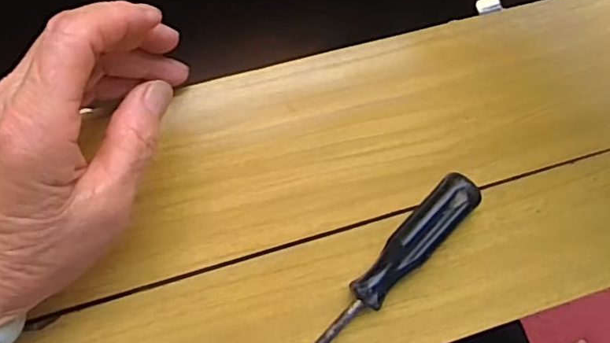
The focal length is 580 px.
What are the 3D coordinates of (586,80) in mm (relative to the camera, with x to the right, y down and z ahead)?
(165, -53, 337)

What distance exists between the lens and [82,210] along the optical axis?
23.2 cm

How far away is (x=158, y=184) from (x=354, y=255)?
110 millimetres

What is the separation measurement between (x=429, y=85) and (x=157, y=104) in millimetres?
150

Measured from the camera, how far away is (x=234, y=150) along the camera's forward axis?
1.013 feet

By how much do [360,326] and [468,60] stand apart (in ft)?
0.53

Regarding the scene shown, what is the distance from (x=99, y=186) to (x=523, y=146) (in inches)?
8.99

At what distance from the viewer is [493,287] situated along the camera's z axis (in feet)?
1.04

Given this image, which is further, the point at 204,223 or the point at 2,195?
the point at 204,223

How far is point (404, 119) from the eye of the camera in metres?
0.32

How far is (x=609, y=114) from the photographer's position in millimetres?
336

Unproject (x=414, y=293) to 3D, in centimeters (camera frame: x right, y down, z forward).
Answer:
(6.0, 6.8, 31.4)

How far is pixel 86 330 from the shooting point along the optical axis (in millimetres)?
291

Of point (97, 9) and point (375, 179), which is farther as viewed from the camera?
point (375, 179)

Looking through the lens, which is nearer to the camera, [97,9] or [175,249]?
[97,9]

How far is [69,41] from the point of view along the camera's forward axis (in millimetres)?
219

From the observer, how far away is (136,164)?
24.5 centimetres

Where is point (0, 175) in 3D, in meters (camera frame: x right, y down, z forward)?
(-0.113, 0.002, 0.216)

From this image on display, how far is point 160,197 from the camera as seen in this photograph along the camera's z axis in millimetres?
301

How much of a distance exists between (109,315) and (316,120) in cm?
14.8

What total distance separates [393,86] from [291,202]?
0.280ft
